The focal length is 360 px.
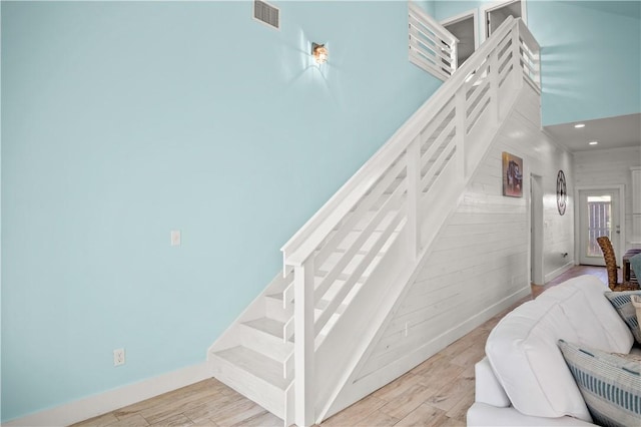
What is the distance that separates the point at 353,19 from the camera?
13.7ft

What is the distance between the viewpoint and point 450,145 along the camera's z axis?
327cm

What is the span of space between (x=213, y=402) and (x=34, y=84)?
88.6 inches

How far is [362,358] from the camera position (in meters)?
2.31

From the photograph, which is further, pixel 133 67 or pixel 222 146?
pixel 222 146

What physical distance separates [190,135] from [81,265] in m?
1.16

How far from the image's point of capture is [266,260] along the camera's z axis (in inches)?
127

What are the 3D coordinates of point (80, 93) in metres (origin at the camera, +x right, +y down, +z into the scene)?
(-1.51, -0.75, 2.24)

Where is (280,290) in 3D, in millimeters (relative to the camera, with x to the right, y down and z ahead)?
(-372, 720, 3348)

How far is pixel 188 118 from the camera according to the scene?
2.73 m

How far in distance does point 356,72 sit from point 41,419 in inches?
161

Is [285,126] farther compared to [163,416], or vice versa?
[285,126]

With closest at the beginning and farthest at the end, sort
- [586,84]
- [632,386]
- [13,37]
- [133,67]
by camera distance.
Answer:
[632,386] → [13,37] → [133,67] → [586,84]

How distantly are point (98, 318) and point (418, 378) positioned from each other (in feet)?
7.33

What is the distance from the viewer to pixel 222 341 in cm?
286

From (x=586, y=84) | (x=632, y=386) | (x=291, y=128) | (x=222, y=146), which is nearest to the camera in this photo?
(x=632, y=386)

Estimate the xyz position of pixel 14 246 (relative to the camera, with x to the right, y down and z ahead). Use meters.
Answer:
(-1.72, 0.18, 2.00)

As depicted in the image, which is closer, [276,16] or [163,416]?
[163,416]

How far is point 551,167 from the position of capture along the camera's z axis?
6.59 m

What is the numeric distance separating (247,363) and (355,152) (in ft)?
8.38

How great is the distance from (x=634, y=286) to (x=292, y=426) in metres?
3.81

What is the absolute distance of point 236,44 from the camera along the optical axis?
10.0ft

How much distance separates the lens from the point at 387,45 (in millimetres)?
4668
